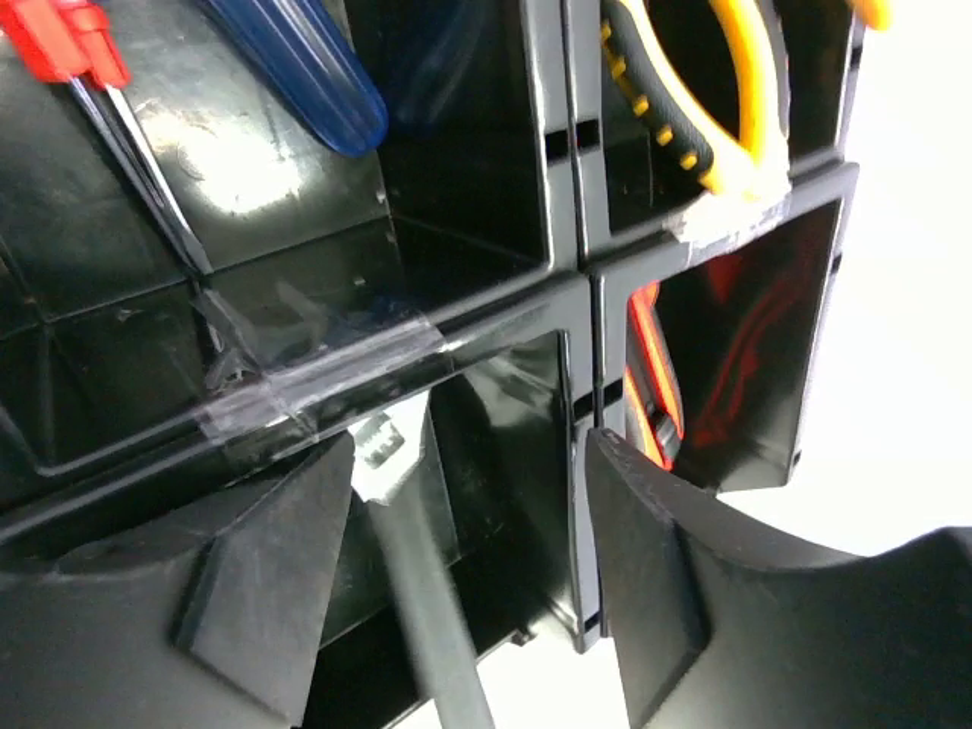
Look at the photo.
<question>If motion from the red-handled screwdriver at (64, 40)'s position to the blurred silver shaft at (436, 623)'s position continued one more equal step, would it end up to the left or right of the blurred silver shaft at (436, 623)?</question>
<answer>right</answer>
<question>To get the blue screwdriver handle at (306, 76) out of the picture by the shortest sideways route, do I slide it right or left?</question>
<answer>left</answer>
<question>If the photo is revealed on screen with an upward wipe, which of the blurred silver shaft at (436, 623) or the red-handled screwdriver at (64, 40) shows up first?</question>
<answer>the blurred silver shaft</answer>
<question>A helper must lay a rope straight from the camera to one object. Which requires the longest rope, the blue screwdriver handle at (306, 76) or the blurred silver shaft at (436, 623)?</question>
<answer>the blurred silver shaft</answer>
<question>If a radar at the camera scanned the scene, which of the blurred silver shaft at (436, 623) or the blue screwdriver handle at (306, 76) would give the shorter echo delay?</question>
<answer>the blue screwdriver handle</answer>
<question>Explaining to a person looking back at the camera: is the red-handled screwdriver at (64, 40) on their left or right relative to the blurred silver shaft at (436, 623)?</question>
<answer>right</answer>
